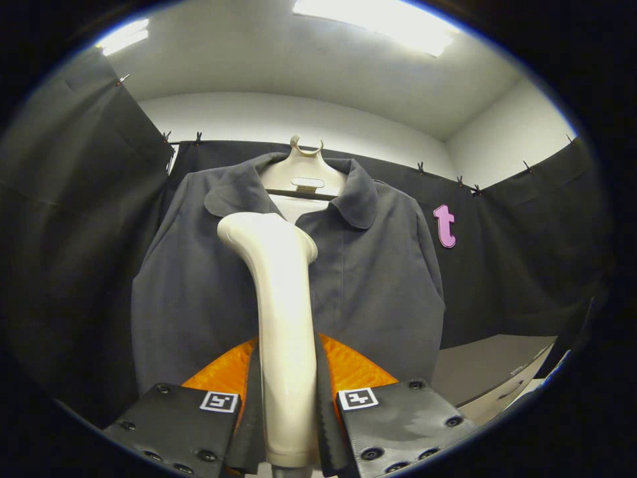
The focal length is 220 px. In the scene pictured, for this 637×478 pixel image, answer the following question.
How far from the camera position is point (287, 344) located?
0.103 metres

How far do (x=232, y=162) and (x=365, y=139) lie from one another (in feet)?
4.800

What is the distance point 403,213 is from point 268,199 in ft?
0.710

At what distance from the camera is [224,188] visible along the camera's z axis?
27.8 centimetres

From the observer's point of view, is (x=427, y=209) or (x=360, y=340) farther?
(x=427, y=209)

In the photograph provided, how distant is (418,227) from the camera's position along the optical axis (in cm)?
33.8

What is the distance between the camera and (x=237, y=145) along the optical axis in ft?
3.471

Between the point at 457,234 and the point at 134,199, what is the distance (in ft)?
5.548

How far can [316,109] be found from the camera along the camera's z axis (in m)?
1.925

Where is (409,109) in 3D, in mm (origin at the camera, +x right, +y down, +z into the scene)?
(1101, -1676, 1890)

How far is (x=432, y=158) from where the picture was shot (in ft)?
6.832

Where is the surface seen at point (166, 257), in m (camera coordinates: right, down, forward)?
(-0.184, 0.024, 0.218)

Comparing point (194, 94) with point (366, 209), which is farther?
point (194, 94)

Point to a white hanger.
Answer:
(305, 174)

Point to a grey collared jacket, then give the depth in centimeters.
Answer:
(377, 279), 27.7 centimeters

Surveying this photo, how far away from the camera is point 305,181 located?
31.9 centimetres

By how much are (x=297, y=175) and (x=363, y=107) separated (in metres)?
2.411

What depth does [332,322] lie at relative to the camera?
0.239 m

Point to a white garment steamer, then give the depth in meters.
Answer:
(281, 312), 0.117 meters

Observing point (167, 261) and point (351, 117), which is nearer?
point (167, 261)
